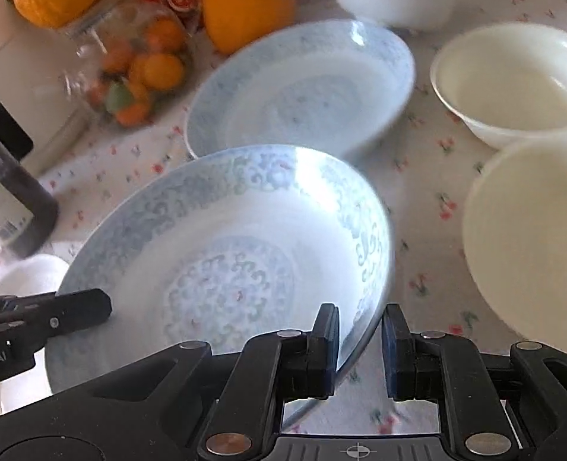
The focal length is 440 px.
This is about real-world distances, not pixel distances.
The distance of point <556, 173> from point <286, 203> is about 0.137 m.
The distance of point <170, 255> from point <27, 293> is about 0.195 m.
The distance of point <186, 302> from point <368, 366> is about 0.094 m.
